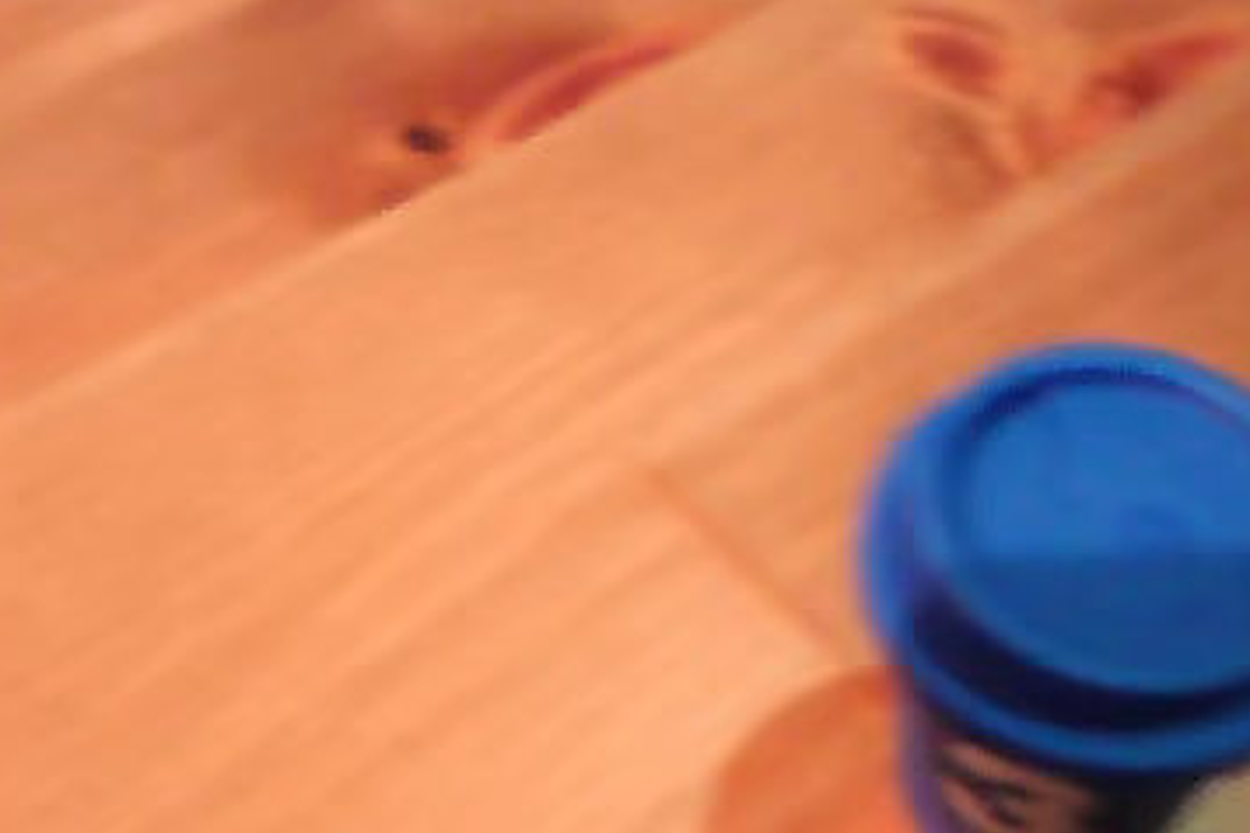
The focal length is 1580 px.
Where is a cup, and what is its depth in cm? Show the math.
Position in the image: (1115, 565)
Opposite edges: (930, 415), (1222, 773)
Apparent size = sqrt((1222 - 930)^2 + (773 - 415)^2) = 462 px
Actual size ≈ 3.1 cm
Depth = focal length * actual size / apparent size = 1580 * 3.1 / 462 = 10.6 cm
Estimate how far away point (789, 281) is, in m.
0.18
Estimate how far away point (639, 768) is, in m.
0.15
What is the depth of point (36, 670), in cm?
15.6
